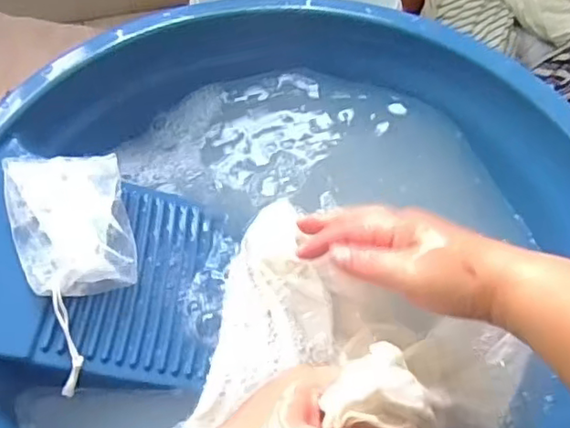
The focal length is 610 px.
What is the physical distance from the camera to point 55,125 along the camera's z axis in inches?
18.71

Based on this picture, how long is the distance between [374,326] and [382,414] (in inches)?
5.82

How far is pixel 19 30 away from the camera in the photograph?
790 millimetres

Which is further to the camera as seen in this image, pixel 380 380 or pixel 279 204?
pixel 279 204

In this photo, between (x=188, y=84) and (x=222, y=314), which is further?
(x=188, y=84)

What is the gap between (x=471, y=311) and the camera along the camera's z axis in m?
0.342

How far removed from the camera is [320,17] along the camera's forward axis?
539 millimetres

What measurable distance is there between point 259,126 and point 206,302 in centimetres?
16.5

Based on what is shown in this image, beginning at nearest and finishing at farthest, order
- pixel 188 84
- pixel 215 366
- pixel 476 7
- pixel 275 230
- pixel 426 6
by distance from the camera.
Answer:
pixel 215 366 → pixel 275 230 → pixel 188 84 → pixel 476 7 → pixel 426 6

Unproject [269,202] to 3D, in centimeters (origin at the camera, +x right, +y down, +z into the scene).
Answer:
(-1.2, -0.9, 48.4)

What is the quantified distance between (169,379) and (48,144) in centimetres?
20.8

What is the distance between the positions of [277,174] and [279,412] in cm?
23.2

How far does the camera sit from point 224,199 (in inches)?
19.30

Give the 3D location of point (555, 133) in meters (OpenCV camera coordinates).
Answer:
(0.199, -0.059, 0.463)

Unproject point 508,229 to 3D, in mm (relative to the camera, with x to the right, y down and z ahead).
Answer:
(176, 12, 495)

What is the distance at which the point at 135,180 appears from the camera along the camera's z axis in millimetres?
499

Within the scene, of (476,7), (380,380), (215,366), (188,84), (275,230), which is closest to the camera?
(380,380)

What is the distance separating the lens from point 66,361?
398 mm

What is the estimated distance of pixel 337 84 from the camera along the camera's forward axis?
1.778 ft

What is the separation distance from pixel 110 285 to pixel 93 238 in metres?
0.036

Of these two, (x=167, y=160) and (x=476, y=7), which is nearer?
(x=167, y=160)

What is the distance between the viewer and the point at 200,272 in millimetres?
462

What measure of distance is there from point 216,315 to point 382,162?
0.189 m
